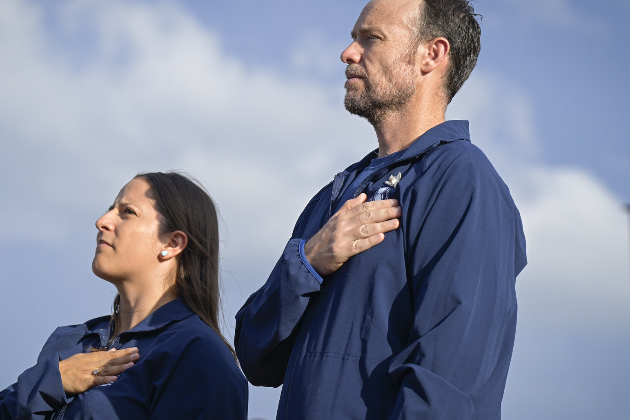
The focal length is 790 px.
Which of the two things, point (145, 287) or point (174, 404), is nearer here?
point (174, 404)

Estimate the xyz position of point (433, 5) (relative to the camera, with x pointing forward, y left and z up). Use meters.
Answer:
(2.91, -0.43, 0.75)

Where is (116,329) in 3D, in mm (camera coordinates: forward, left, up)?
(3690, 936, -563)

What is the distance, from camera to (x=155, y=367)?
3170 mm

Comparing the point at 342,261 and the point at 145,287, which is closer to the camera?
the point at 342,261

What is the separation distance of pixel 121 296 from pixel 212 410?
90cm

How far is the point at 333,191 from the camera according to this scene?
2852 mm

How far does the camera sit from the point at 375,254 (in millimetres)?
2399

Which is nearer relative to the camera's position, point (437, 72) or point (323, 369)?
point (323, 369)

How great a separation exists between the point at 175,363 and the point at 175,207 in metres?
0.88

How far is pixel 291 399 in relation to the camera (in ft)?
7.56

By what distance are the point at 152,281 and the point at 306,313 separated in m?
1.30

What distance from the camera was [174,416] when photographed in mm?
3009

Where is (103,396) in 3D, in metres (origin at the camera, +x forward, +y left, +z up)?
(3.12, 0.84, -0.75)

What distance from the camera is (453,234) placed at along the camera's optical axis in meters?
2.28

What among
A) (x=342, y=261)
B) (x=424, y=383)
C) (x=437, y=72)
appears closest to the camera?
(x=424, y=383)

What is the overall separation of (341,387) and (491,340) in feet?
1.41

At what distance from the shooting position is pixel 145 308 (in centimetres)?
358

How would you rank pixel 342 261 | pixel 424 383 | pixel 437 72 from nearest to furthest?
pixel 424 383 < pixel 342 261 < pixel 437 72

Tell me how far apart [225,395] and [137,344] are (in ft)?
1.69

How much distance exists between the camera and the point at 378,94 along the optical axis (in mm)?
2801

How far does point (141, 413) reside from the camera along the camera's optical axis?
3.09 meters

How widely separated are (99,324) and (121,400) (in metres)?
0.77
